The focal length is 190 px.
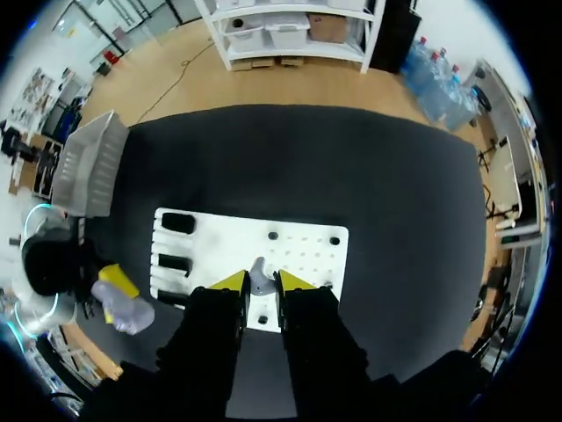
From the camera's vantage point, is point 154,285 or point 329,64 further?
point 329,64

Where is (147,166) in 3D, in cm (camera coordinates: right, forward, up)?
(-23.4, 29.7, 7.4)

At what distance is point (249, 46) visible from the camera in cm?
101.8

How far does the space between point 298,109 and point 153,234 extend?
1.035 ft

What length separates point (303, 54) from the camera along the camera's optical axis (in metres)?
1.046

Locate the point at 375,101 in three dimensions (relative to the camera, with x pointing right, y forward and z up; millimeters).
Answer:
(778, 1050, 764)

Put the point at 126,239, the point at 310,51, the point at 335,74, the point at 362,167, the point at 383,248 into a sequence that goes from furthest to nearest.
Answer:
1. the point at 335,74
2. the point at 310,51
3. the point at 126,239
4. the point at 362,167
5. the point at 383,248

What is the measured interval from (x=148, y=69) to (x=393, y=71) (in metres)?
2.767

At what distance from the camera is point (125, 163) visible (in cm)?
31.0

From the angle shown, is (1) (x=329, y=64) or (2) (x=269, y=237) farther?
(1) (x=329, y=64)

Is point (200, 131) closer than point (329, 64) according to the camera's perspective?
Yes

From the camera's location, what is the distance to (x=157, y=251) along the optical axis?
25.7cm

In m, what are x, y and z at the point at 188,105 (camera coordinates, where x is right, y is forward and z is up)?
(-0.672, 1.270, 0.827)

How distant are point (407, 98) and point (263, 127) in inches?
61.70

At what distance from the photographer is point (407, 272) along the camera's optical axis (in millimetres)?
209

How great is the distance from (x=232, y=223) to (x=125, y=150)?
1.065ft

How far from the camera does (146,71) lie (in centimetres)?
153.2

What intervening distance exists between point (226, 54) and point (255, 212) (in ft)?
5.012

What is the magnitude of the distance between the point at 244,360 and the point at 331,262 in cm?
21.2

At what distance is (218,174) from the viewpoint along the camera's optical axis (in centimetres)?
27.3

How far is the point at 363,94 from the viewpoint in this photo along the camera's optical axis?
42.16 inches

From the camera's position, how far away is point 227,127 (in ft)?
0.934

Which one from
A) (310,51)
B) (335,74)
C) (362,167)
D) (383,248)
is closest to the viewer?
(383,248)
